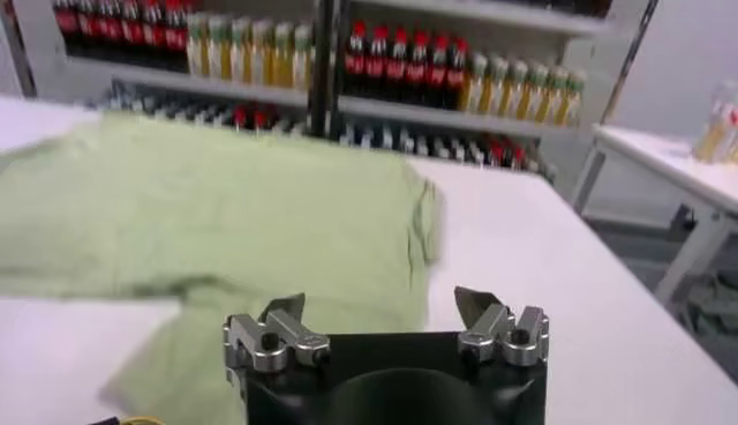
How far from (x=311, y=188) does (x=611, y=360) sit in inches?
12.47

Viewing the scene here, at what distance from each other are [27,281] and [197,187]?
16.1cm

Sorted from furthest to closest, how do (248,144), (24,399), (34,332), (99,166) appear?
(248,144) → (99,166) → (34,332) → (24,399)

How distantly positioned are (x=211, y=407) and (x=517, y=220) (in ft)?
1.152

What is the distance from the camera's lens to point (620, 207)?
7.298 ft

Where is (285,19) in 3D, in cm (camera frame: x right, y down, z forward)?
(-28.4, -64.0, 123.1)

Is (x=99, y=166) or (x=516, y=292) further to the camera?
(x=99, y=166)

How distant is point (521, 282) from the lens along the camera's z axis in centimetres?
34.4

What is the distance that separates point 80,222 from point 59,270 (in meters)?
0.061

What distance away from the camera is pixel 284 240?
34.4cm

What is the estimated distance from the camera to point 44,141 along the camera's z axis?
43.1cm

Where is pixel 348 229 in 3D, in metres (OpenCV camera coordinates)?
(-0.024, 0.012, 0.372)

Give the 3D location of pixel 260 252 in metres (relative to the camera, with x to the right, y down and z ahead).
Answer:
(-0.097, 0.030, 0.326)

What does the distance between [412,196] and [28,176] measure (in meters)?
0.391

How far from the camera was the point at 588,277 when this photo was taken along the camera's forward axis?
0.362 metres

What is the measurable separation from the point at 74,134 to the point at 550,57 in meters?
1.352

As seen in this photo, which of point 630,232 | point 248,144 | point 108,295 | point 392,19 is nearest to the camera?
point 108,295

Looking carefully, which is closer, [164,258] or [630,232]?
[164,258]

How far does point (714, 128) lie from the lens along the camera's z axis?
91.5 centimetres

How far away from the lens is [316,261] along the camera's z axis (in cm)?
32.5

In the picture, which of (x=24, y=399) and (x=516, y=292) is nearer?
(x=24, y=399)

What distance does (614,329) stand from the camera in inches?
12.15

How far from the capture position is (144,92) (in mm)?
1314
